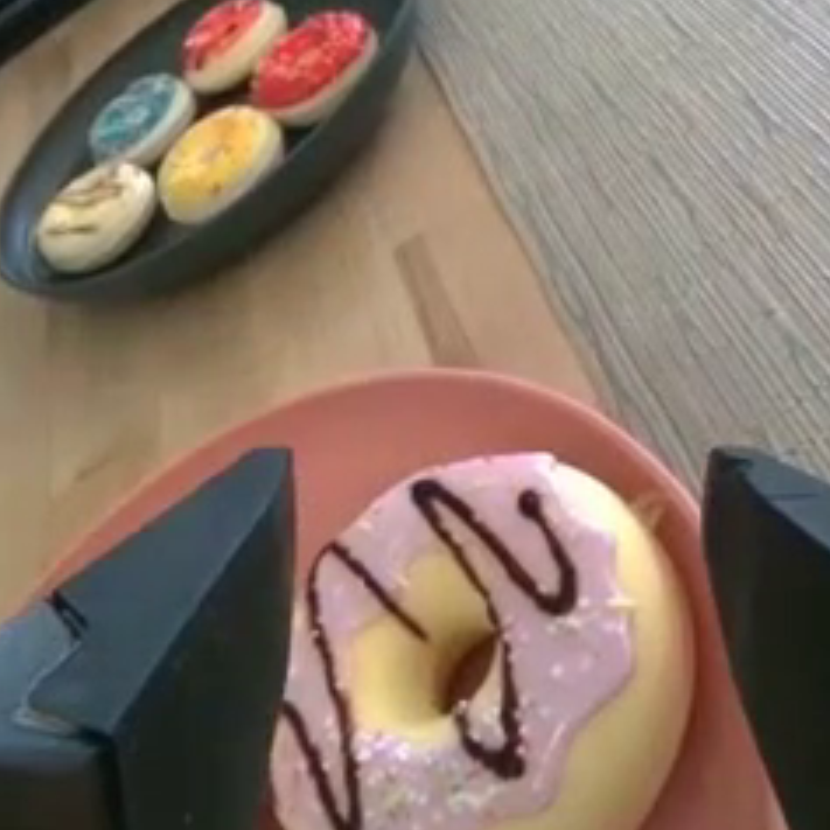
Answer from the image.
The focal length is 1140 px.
Q: Does the yellow donut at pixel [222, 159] come after or before the image centre in a left-to-right scan?
A: Before
Q: To tow the yellow donut toward the nearer side edge of the picture, do you pull it right?
A: No
